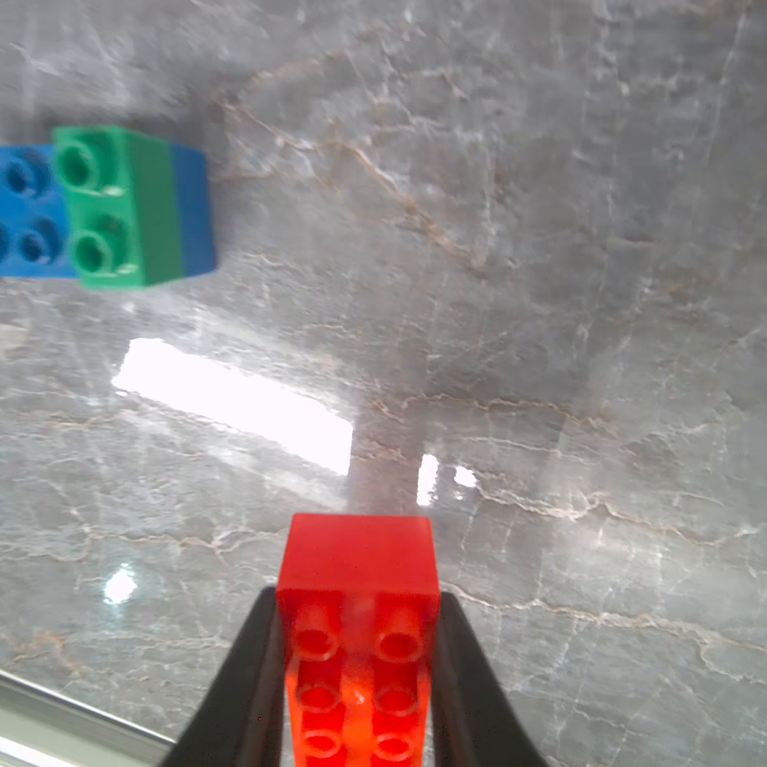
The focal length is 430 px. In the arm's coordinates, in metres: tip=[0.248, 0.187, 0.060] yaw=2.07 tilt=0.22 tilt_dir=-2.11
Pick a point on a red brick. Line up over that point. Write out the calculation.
Red brick: pixel (357, 564)
Where the gripper would land: (358, 617)
Gap right in the image ~ 0.001 m
Gap up in the image ~ 0.016 m
Image right, in the arm's axes = (cos(yaw), sin(yaw)) = (cos(2.07), sin(2.07)) = (-0.479, 0.878)
Image up, in the arm's axes = (-sin(yaw), cos(yaw)) = (-0.878, -0.479)
Move = gap right * image right + gap up * image up = 0.001 * (-0.479, 0.878) + 0.016 * (-0.878, -0.479) = (-0.015, -0.007) m
Target = tip + move = (0.248, 0.187) + (-0.015, -0.007) = (0.233, 0.180) m
Length of the move = sqrt((-0.015)**2 + (-0.007)**2) = 0.017 m
Lined up already (within 0.02 m)? 0.017 < 0.02, so yes
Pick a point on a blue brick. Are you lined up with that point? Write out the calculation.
Blue brick: pixel (8, 211)
Where the gripper would land: (358, 617)
Gap right in the image ~ -0.099 m
Gap up in the image ~ 0.081 m
Image right, in the arm's axes = (cos(yaw), sin(yaw)) = (cos(2.07), sin(2.07)) = (-0.479, 0.878)
Image up, in the arm's axes = (-sin(yaw), cos(yaw)) = (-0.878, -0.479)
Move = gap right * image right + gap up * image up = -0.099 * (-0.479, 0.878) + 0.081 * (-0.878, -0.479) = (-0.024, -0.126) m
Target = tip + move = (0.248, 0.187) + (-0.024, -0.126) = (0.224, 0.061) m
Length of the move = sqrt((-0.024)**2 + (-0.126)**2) = 0.128 m
Lined up (within 0.02 m)? 0.128 >= 0.02, so no
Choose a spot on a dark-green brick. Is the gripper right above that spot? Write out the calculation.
Dark-green brick: pixel (116, 206)
Where the gripper would land: (358, 617)
Gap right in the image ~ -0.054 m
Gap up in the image ~ 0.081 m
Image right, in the arm's axes = (cos(yaw), sin(yaw)) = (cos(2.07), sin(2.07)) = (-0.479, 0.878)
Image up, in the arm's axes = (-sin(yaw), cos(yaw)) = (-0.878, -0.479)
Move = gap right * image right + gap up * image up = -0.054 * (-0.479, 0.878) + 0.081 * (-0.878, -0.479) = (-0.045, -0.086) m
Target = tip + move = (0.248, 0.187) + (-0.045, -0.086) = (0.203, 0.101) m
Length of the move = sqrt((-0.045)**2 + (-0.086)**2) = 0.097 m
Lined up (within 0.02 m)? 0.097 >= 0.02, so no
